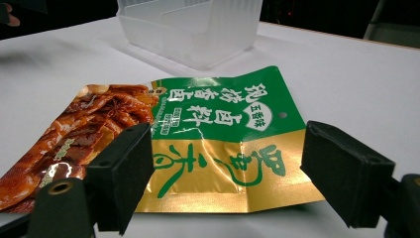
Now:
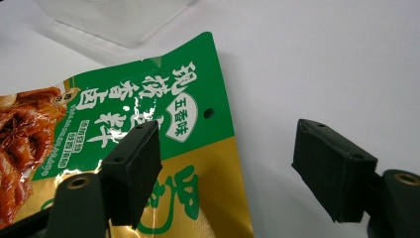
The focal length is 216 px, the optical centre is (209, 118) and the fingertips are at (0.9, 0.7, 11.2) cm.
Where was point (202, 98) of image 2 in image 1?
[275, 106]
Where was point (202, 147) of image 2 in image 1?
[280, 134]
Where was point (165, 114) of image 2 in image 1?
[243, 113]
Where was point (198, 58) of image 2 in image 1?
[267, 81]
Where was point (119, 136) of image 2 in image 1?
[208, 121]
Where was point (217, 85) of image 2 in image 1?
[286, 99]
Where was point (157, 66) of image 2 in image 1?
[230, 83]
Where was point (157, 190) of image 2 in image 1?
[245, 160]
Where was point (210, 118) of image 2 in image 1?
[284, 118]
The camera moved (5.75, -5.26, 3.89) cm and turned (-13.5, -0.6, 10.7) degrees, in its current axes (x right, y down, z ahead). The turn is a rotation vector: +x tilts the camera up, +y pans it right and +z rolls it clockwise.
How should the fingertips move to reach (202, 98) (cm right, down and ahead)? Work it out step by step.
Match in image 1: (275, 106)
Lens distortion: small
With the camera's turn undone = (275, 106) rotated by (13.5, 0.6, -10.7) degrees = (272, 40)
Parallax in x = 272 - 202 = 70 px
Pixels from centre = 272 - 209 = 63 px
Depth = (focal length * move right - pixels from centre * move ahead) / parallax = (216 * 5.75 - 63 * 3.89) / 70 = (1242 - 245.07) / 70 = 996.93 / 70 = 14.2 cm
Right of the camera = (x - centre x) * depth / focal length = (202 - 209) * 14.2 / 216 = -0.5 cm
Down from the camera = (y - centre y) * depth / focal length = (98 - 118) * 14.2 / 216 = -1.3 cm
Offset = (right, down, depth) - fingertips = (-0.5, -1.3, 14.2) - (0.9, 0.7, 11.2) = (-1.4, -2.0, 3.0) cm
Between the fingers? no
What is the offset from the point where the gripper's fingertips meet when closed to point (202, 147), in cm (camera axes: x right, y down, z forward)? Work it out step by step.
Match in image 1: (280, 134)
Lens distortion: small
With the camera's turn undone = (280, 134) rotated by (13.5, 0.6, -10.7) degrees = (281, 69)
Parallax in x = 281 - 202 = 79 px
Pixels from centre = 281 - 209 = 72 px
Depth = (focal length * move right - pixels from centre * move ahead) / parallax = (216 * 5.75 - 72 * 3.89) / 79 = (1242 - 280.08) / 79 = 961.92 / 79 = 12.2 cm
Right of the camera = (x - centre x) * depth / focal length = (202 - 209) * 12.2 / 216 = -0.4 cm
Down from the camera = (y - centre y) * depth / focal length = (147 - 118) * 12.2 / 216 = 1.6 cm
Offset = (right, down, depth) - fingertips = (-0.4, 1.6, 12.2) - (0.9, 0.7, 11.2) = (-1.3, 0.9, 1.0) cm
Between the fingers? maybe
